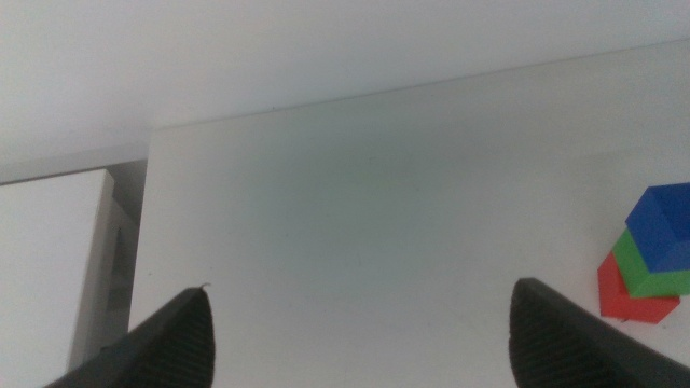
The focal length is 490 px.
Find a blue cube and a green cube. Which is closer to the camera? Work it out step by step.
Blue cube: pixel (658, 221), depth ≈ 37.1 cm
Green cube: pixel (648, 283), depth ≈ 40.9 cm
Compare the depths: 37.1 < 40.9
Closer: blue cube
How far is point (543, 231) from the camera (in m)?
0.528
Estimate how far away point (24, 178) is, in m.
0.715
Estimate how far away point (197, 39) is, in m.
0.570
